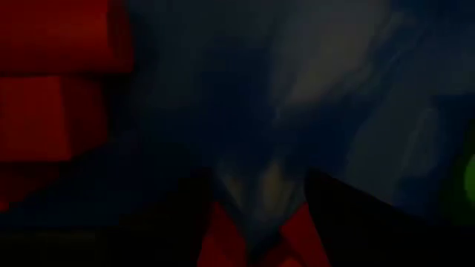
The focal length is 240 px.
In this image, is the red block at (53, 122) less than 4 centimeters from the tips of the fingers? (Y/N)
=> N.
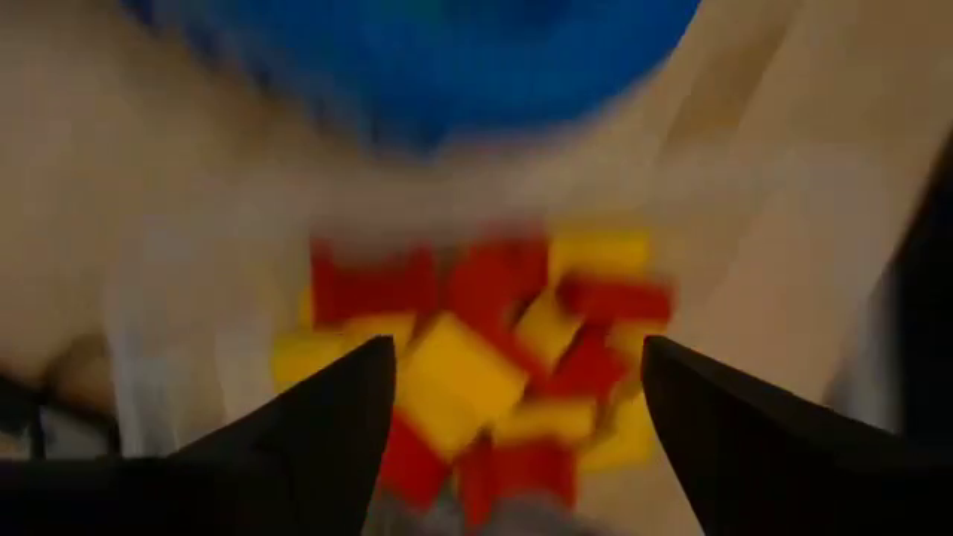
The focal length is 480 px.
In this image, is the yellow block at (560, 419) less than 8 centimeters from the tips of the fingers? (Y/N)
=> N.
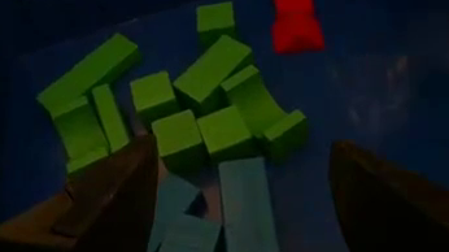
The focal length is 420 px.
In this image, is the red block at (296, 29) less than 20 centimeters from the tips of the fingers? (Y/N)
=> N.
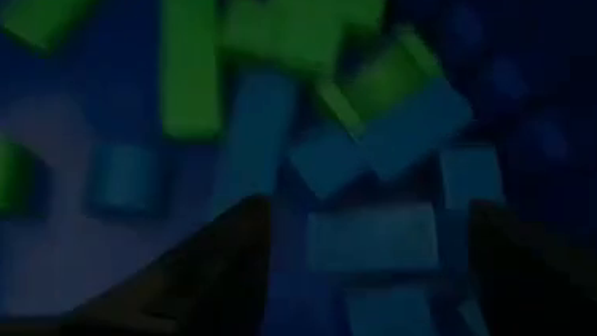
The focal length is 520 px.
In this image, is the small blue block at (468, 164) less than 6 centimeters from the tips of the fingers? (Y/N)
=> N.
